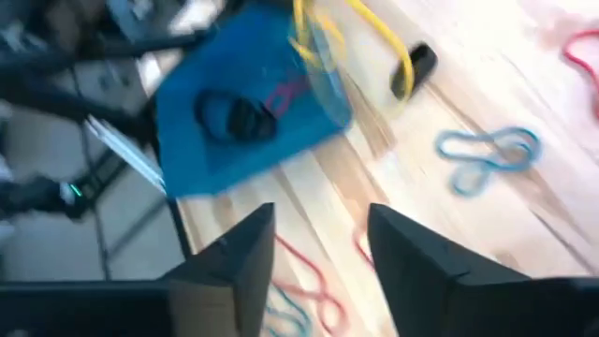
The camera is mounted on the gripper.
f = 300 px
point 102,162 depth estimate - 591 millimetres
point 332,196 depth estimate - 334 millimetres
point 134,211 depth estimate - 2015 millimetres
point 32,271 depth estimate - 2716 millimetres
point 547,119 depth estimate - 244 millimetres
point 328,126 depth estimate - 311 millimetres
